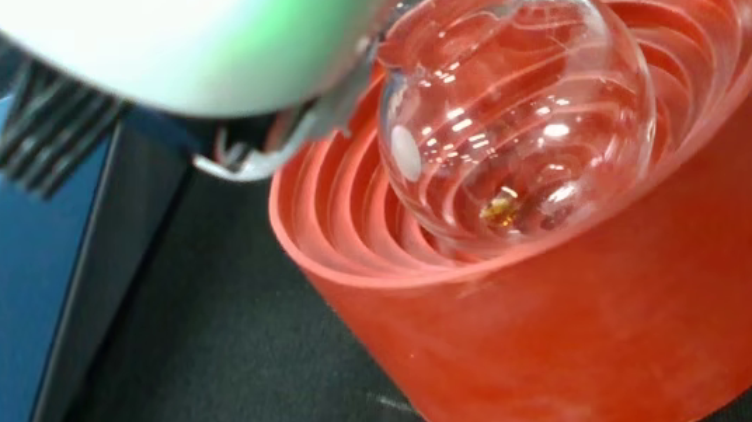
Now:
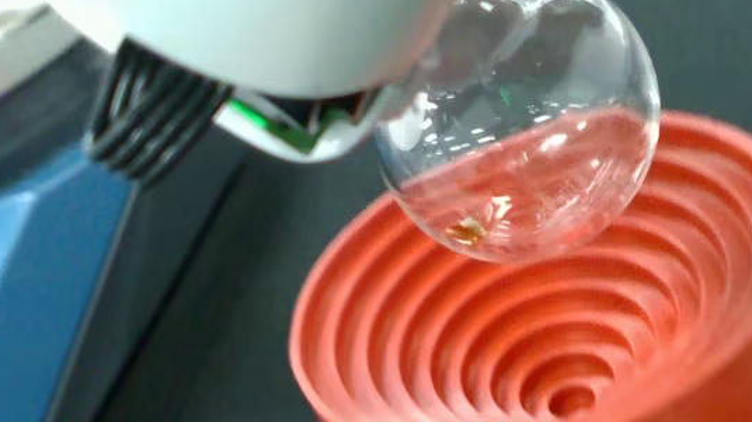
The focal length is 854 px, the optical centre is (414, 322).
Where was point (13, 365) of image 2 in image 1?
[24, 256]
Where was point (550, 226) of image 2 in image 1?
moved
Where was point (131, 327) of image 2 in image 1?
[144, 216]
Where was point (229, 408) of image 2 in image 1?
[243, 285]
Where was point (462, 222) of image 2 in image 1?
moved
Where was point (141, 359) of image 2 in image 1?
[159, 248]
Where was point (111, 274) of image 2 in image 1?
[115, 162]
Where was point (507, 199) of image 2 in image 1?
moved
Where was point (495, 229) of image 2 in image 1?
moved
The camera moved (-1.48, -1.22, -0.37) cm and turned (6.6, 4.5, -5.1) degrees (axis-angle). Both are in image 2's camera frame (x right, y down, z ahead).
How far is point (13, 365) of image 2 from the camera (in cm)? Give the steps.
Match in image 1: (24, 256)
Lens distortion: small
Without the rotation = (24, 256) rotated by (-6.6, -4.5, 5.1) degrees = (-55, 315)
Shift in x = -55 - 13 = -68 px
Pixels from centre = -55 - 414 = -469 px
Depth = (focal length · move right - pixels from centre · move ahead) / shift = (854 · (-1.48) - (-469) · (-0.37)) / (-68) = (-1263.92 - 173.53) / (-68) = -1437.45 / (-68) = 21.1 cm
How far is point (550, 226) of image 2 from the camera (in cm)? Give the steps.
Match in image 1: it moved, so can't triangulate
Depth by eye ≈ 15.2 cm
